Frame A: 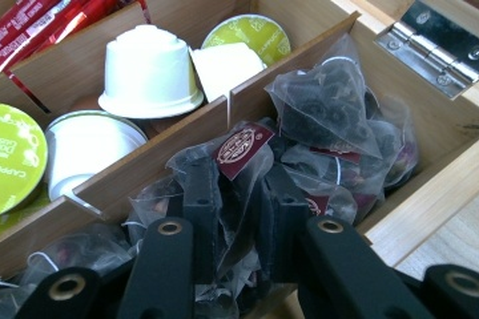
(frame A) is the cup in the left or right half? Left
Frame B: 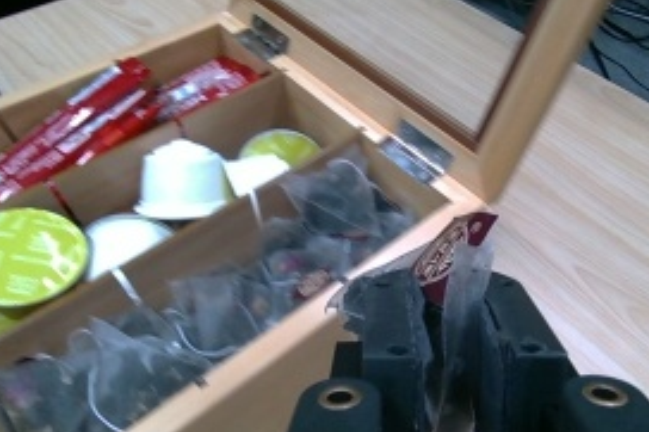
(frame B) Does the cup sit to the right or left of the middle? Left
